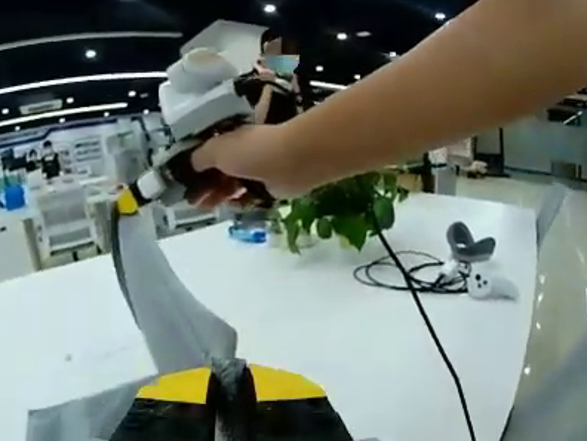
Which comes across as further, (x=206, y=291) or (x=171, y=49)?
(x=171, y=49)

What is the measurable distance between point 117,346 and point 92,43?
4.517 m

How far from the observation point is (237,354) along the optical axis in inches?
19.79

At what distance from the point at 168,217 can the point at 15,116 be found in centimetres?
454.7

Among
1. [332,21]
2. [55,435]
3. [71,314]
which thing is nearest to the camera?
[55,435]

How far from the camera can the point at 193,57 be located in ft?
0.813

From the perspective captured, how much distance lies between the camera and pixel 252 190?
0.981ft

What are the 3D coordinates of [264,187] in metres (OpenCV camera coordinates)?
(-0.027, -0.030, 0.289)

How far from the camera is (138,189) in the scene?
0.299 m

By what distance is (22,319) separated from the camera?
1.731 ft

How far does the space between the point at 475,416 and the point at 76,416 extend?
0.565 metres

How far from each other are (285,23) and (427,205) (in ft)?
11.574

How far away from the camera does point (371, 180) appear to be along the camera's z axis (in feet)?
2.730

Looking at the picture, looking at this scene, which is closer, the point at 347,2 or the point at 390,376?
the point at 390,376

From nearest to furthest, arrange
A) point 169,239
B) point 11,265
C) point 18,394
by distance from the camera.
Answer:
point 18,394 < point 169,239 < point 11,265

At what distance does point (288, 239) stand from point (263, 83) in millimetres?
653

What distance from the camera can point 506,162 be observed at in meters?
5.567

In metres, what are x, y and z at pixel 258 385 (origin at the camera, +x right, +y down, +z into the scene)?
(-0.010, 0.053, 0.092)

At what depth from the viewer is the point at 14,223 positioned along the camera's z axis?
1.850 metres

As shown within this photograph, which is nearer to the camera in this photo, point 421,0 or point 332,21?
point 421,0

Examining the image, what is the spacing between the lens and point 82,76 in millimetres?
3928

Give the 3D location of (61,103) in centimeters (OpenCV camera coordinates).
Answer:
(-434.8, -232.0, 451.3)

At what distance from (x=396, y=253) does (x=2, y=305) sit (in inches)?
46.51
